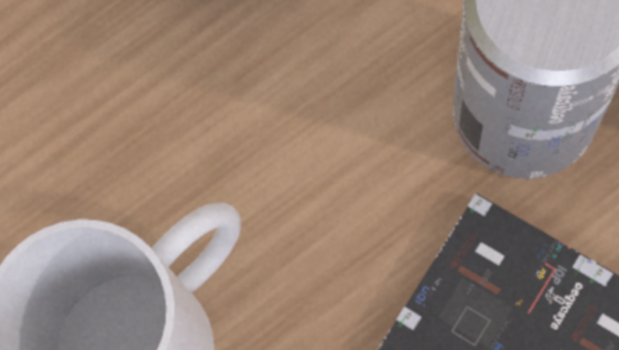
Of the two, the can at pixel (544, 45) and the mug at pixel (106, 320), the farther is the mug.
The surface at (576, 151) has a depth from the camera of fifty-one centimetres.
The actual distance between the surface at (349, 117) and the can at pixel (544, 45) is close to fourteen centimetres.
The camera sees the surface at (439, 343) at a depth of fifty centimetres.
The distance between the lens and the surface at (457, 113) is fifty-two centimetres.
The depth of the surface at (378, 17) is fifty-six centimetres.
